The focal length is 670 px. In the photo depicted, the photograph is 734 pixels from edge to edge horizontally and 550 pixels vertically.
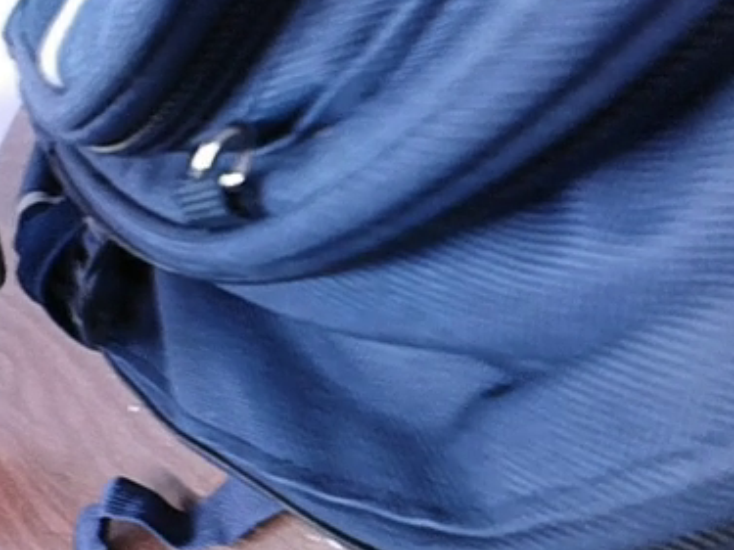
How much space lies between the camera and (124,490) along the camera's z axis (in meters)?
0.211

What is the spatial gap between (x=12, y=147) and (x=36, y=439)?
36.4 centimetres

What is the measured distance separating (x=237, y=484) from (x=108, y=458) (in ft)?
0.296

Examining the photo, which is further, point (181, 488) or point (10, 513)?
point (10, 513)

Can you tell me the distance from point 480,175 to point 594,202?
0.046 ft

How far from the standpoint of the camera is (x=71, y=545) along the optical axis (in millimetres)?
254

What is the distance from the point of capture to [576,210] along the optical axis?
7.6 cm

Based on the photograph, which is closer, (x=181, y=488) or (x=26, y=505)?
(x=181, y=488)

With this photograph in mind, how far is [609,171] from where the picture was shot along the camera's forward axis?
0.074 meters

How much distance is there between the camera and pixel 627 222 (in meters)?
0.073

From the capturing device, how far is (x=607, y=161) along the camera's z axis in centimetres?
7.4

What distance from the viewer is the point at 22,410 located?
332 millimetres

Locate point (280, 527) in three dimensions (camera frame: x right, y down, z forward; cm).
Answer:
(-2.6, 7.4, 18.5)

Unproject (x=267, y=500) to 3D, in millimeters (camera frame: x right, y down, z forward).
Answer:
(-30, 65, 185)

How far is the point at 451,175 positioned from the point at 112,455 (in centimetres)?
22.9

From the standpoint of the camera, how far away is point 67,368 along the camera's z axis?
310 millimetres
